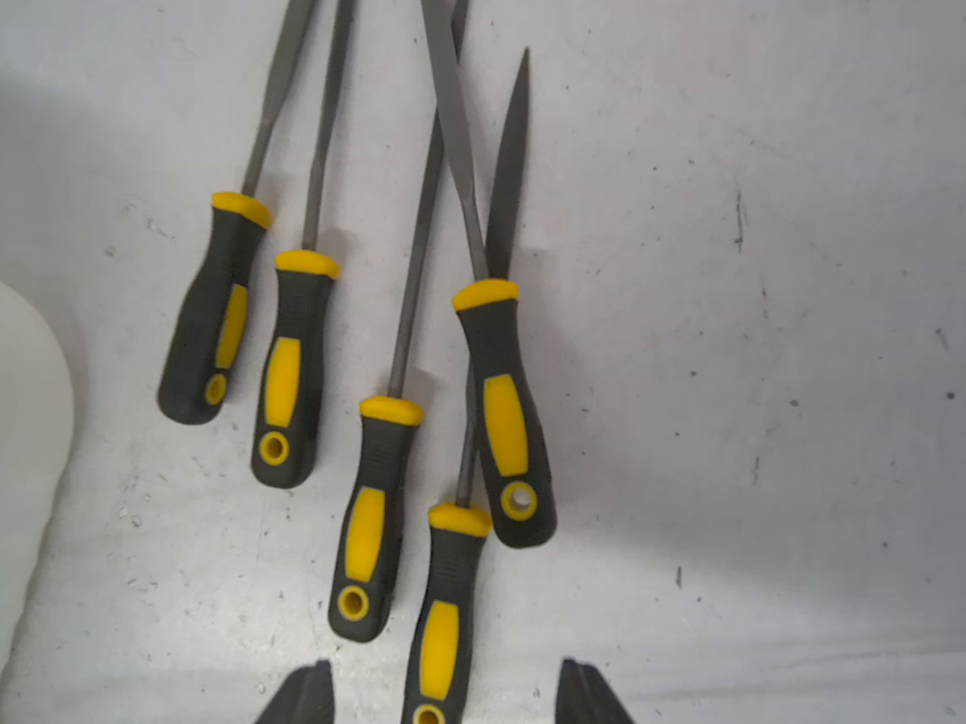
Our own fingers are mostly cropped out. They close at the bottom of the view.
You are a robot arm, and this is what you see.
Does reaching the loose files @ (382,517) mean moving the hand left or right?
left

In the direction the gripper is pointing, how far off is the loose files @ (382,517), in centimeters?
5.7 centimeters

